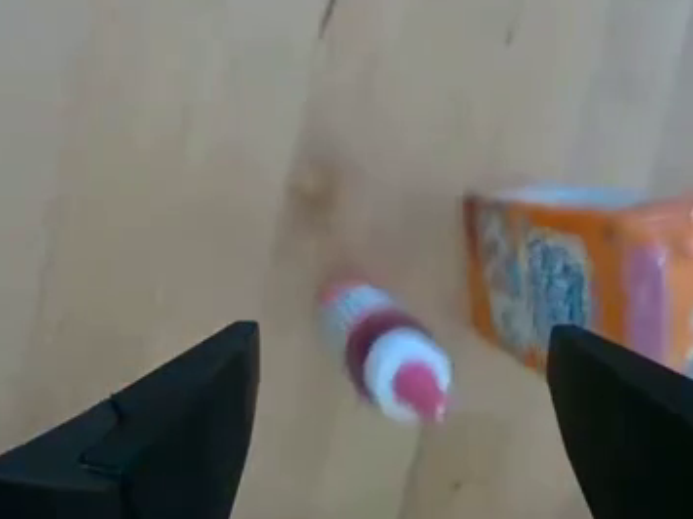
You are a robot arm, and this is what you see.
> Is the red cap @ (418,391) positioned on the right or on the left of the orange box @ (608,262), as seen in the image?
left
> Left or right: which way does the pink-capped bottle travel to reach the orange box @ (608,262) in this shot?
right
> Which vertical direction in image space increases the gripper's clearance from the red cap @ (418,391)?
up
